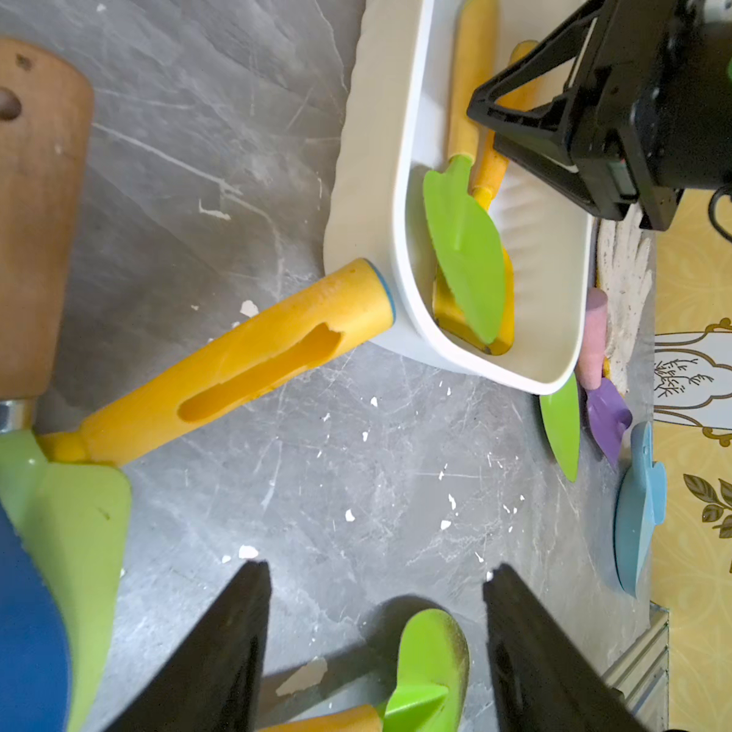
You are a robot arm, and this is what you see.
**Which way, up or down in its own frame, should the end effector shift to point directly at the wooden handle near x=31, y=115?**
up

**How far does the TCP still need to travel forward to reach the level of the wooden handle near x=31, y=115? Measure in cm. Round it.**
roughly 5 cm

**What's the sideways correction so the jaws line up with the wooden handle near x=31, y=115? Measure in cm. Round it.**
8 cm to the left

